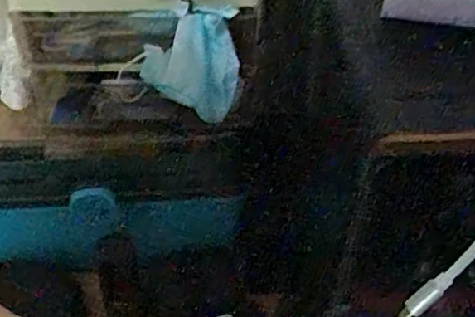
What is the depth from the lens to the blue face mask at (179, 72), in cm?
53.7
